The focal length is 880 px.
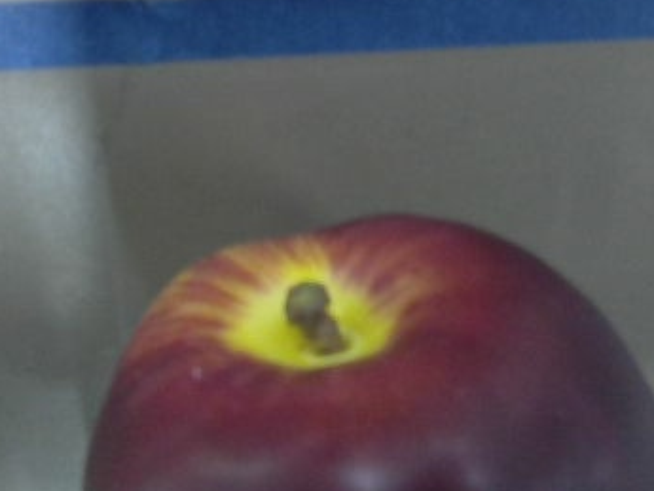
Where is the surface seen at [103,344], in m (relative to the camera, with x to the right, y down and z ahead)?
(-0.038, 0.017, 0.149)

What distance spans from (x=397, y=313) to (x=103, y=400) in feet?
0.180

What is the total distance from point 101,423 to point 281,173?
50mm

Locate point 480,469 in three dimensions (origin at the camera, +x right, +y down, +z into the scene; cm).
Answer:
(2.1, 3.0, 12.0)

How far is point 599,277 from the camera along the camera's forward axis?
161 millimetres

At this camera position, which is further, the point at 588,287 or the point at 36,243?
the point at 588,287

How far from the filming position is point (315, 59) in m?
0.139

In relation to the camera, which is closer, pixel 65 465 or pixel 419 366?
pixel 419 366

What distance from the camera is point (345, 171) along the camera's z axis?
146 mm

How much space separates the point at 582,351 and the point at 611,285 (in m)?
0.022

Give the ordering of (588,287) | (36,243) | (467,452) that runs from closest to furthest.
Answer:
(467,452), (36,243), (588,287)

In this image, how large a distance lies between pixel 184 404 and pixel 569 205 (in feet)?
0.246

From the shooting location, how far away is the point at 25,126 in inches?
5.29

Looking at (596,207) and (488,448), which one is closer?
(488,448)

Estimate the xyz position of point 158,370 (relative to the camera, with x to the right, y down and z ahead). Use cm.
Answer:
(-2.6, 1.9, 13.6)

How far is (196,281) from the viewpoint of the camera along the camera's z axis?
144mm

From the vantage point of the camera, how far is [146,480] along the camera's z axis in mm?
123

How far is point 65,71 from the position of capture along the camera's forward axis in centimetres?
13.3

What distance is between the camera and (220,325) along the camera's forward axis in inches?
5.40

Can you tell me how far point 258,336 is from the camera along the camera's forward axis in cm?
13.4

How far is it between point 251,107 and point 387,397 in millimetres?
50

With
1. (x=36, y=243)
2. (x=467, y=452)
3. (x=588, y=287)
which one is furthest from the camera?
(x=588, y=287)
